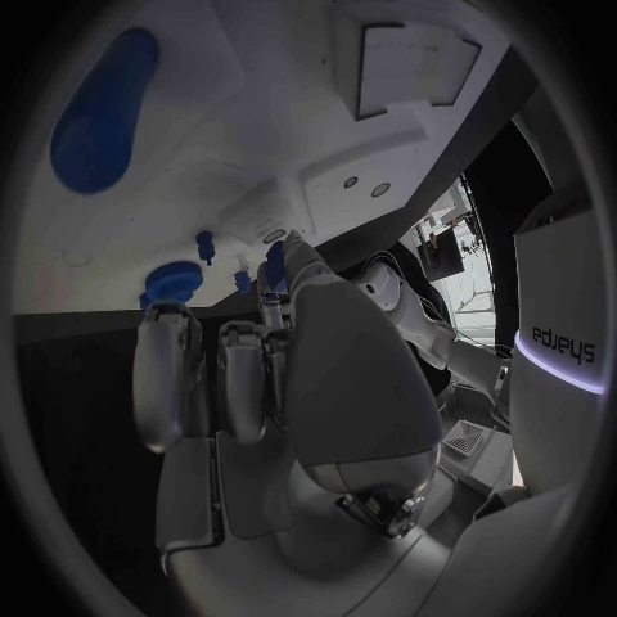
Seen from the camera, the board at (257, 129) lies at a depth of 6.8 cm.
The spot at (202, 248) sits 12.2 cm from the camera.
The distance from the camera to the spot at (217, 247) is 15.0 cm.
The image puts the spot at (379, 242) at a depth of 45.3 cm.
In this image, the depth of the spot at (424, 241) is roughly 134.5 cm.
